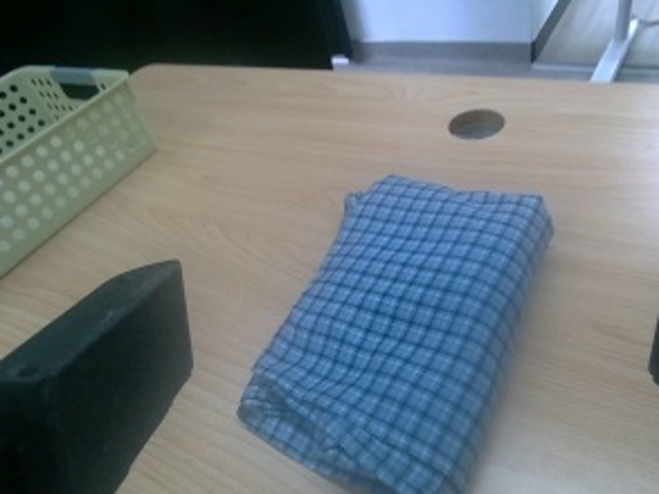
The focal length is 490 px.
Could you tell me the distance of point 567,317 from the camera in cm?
26.8

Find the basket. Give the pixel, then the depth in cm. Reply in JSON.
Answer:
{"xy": [5, 174], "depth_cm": 43.1}

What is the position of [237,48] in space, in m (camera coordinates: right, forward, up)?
(-0.262, 1.446, 0.576)

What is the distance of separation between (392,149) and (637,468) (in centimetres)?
30.8

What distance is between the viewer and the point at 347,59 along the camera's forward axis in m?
2.023

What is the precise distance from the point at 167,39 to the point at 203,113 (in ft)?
2.714

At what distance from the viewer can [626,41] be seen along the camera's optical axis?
1.624 metres

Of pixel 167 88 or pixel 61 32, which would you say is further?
pixel 61 32

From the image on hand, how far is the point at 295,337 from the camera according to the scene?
28.6cm

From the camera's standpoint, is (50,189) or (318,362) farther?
(50,189)

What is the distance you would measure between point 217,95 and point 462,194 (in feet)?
1.346

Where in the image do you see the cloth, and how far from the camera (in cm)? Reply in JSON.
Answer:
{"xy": [414, 324], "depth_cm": 25.4}

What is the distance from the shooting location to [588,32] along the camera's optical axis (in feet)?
5.758

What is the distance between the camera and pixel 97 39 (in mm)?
1160

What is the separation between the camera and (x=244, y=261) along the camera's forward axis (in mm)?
380

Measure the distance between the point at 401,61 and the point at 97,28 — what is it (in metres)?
1.146

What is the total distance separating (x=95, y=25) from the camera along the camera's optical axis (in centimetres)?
114.8

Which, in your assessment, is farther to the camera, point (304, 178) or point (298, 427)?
point (304, 178)

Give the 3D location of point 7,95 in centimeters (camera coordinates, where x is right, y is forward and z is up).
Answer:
(-37.0, 60.1, 17.6)
